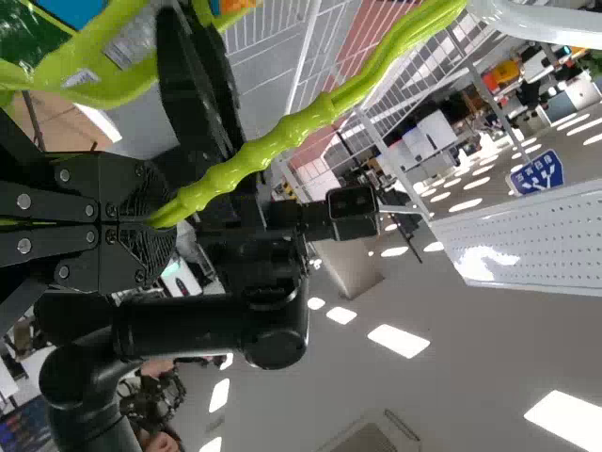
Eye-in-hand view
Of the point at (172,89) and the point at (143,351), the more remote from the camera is the point at (143,351).
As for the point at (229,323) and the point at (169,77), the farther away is the point at (229,323).
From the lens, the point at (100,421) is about 43.4 cm away.
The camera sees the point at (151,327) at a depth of 42.9 cm.
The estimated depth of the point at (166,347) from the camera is 42.9 cm.
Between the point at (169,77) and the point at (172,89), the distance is 0.7 cm.
